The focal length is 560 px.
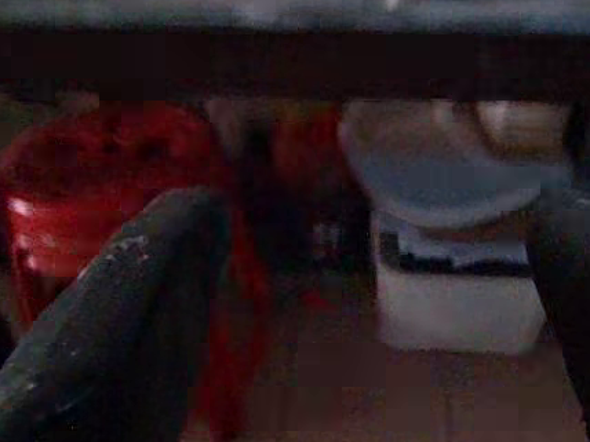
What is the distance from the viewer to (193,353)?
8.4cm

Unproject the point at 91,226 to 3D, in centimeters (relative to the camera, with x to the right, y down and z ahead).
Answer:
(-24.9, 0.6, 71.9)

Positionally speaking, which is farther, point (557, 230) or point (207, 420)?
point (207, 420)

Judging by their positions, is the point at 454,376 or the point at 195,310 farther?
the point at 454,376

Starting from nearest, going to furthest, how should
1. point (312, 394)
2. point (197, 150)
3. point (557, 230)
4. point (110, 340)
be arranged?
point (110, 340)
point (557, 230)
point (197, 150)
point (312, 394)

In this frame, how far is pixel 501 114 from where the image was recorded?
3.123ft

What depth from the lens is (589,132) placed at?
88.7 centimetres

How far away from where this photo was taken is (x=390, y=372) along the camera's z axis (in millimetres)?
1042

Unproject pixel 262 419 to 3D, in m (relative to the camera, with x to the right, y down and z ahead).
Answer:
(-0.053, 0.336, 0.981)

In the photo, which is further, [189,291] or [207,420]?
[207,420]

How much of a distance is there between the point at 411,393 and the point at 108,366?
1.015 meters

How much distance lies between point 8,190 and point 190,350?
0.749m

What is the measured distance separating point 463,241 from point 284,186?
376mm

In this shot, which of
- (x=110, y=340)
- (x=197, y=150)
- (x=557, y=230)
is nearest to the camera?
(x=110, y=340)

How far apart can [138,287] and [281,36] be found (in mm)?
387

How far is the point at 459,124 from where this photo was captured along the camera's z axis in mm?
1018

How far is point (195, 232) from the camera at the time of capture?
0.279 feet

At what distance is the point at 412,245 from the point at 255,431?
0.407 m

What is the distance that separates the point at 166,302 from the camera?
7.3 centimetres

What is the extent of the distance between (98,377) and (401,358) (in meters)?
1.053

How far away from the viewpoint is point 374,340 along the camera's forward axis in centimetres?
109.4

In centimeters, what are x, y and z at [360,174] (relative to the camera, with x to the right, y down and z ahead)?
(10.9, -7.8, 92.0)

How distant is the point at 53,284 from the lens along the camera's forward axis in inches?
29.64
